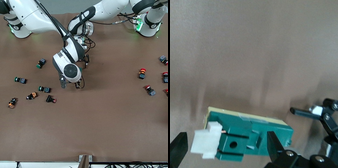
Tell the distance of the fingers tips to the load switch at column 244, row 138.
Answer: 2.5 centimeters
